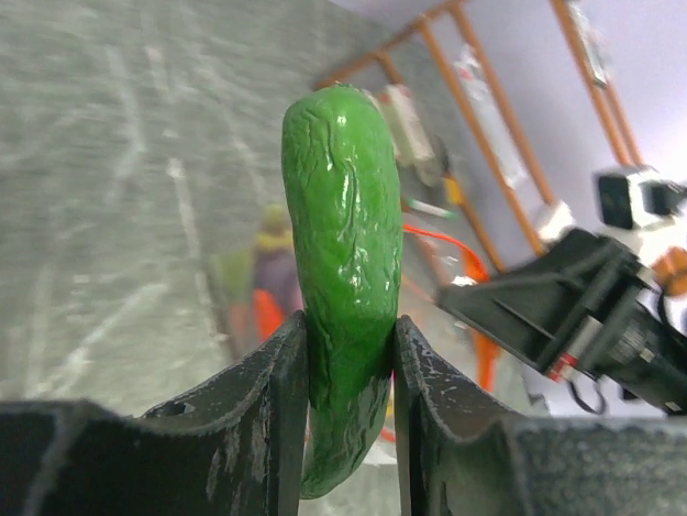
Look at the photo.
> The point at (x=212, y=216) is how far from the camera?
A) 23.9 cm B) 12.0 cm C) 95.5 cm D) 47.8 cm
D) 47.8 cm
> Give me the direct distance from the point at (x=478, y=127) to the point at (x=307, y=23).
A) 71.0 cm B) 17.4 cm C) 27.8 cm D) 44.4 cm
C) 27.8 cm
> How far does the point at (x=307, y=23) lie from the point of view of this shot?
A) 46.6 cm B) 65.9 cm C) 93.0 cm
B) 65.9 cm
